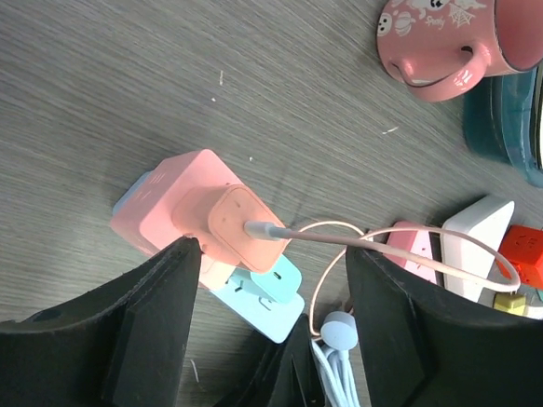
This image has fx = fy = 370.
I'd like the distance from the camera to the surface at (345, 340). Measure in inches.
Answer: 14.0 in
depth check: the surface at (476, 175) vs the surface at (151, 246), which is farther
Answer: the surface at (476, 175)
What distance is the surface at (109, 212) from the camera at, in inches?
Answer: 10.1 in
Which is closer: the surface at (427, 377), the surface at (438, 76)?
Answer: the surface at (427, 377)
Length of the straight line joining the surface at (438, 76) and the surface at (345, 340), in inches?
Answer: 10.2 in
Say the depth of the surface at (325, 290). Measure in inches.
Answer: 14.5 in
